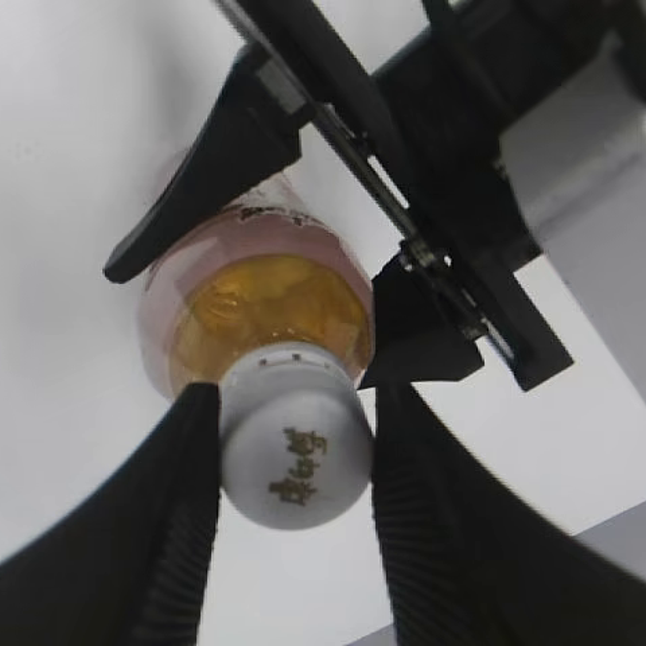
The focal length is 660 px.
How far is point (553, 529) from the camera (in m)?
0.08
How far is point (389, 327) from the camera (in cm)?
20.6
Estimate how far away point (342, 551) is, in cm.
44.9
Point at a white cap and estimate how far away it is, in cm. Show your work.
Location: (295, 427)
Endpoints: (222, 436), (370, 436)
Size in pixels = 370 - 222 = 148 px
Real size ~ 2.5 cm
Depth = focal length * real size / size in pixels = 660 * 2.5 / 148 = 11.1 cm
